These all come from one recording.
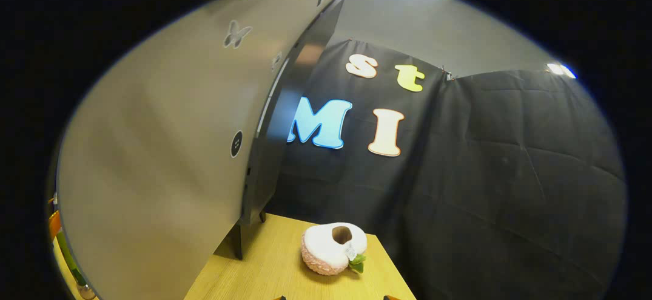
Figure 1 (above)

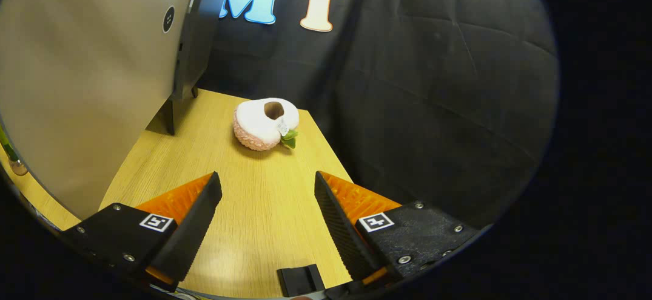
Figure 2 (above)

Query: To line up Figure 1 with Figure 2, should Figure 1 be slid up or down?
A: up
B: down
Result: A: up
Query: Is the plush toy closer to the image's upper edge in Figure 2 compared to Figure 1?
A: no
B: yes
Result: B: yes
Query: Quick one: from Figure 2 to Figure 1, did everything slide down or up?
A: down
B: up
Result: A: down
